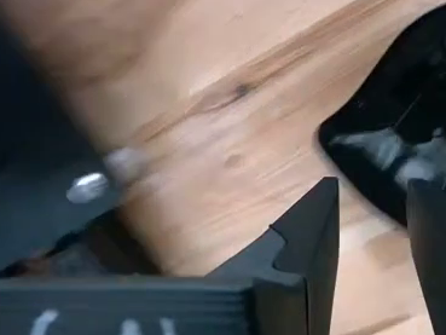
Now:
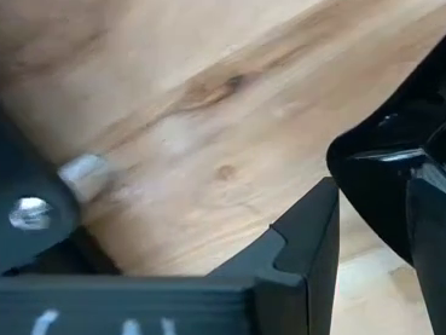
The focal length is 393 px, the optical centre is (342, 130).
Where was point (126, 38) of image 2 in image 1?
[159, 56]
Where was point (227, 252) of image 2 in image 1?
[234, 227]
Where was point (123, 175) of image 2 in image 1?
[152, 165]
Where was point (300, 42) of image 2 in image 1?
[291, 59]
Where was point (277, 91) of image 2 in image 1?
[274, 96]
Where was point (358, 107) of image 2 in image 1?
[337, 107]
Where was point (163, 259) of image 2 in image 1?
[184, 233]
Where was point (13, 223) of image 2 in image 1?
[70, 198]
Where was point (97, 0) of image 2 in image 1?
[138, 28]
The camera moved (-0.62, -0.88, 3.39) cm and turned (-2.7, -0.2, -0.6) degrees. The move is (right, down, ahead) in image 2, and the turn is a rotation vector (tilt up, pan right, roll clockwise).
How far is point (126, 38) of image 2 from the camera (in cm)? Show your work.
Match in image 1: (159, 56)
Lens distortion: small
With the camera's turn undone = (159, 56) rotated by (2.7, 0.2, 0.6) degrees = (160, 35)
Disparity in x = 160 - 126 = 34 px
Pixels from centre = 160 - 342 = -182 px
Depth = (focal length · move right - pixels from centre · move ahead) / disparity = (393 · (-0.62) - (-182) · 3.39) / 34 = (-243.66 - (-616.98)) / 34 = 373.32 / 34 = 11.0 cm
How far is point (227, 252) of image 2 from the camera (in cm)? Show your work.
Match in image 1: (234, 227)
Lens distortion: small
With the camera's turn undone = (234, 227) rotated by (2.7, 0.2, 0.6) degrees = (236, 206)
Disparity in y = 206 - 252 = -46 px
Pixels from centre = 206 - 130 = 76 px
Depth = (focal length · move down - pixels from centre · move ahead) / disparity = (393 · (-0.88) - 76 · 3.39) / (-46) = (-345.84 - 257.64) / (-46) = -603.48 / (-46) = 13.1 cm
